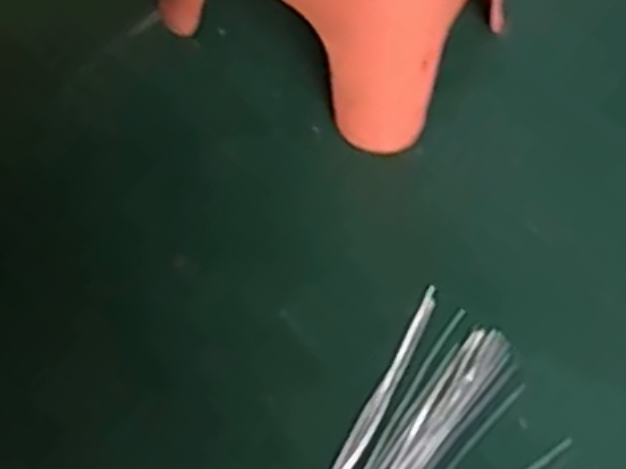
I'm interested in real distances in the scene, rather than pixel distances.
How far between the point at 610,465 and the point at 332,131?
38.9 cm

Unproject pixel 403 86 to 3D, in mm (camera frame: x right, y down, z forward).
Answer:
(81, -133, 869)

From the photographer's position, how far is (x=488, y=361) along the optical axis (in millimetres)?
343

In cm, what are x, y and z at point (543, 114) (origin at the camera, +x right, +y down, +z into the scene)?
(22.4, -11.7, 94.4)

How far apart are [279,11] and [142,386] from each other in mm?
385

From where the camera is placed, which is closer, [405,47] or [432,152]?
[405,47]

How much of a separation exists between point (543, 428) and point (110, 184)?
0.457m

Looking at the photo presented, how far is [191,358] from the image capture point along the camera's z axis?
86.7 cm

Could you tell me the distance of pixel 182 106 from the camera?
37.46 inches

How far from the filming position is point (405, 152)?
92.4 centimetres

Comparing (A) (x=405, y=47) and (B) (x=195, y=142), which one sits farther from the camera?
(B) (x=195, y=142)

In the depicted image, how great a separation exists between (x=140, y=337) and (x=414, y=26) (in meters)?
0.364

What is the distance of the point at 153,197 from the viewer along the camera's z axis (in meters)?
0.926

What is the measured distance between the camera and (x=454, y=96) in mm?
949

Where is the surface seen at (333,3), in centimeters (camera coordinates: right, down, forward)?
(1.7, -19.2, 80.3)

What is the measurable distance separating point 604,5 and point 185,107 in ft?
1.404

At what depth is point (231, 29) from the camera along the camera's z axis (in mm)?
961

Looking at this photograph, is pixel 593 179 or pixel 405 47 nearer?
pixel 405 47

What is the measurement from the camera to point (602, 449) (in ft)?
2.809

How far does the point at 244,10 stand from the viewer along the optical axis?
0.957m

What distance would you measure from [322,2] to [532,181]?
0.895 feet
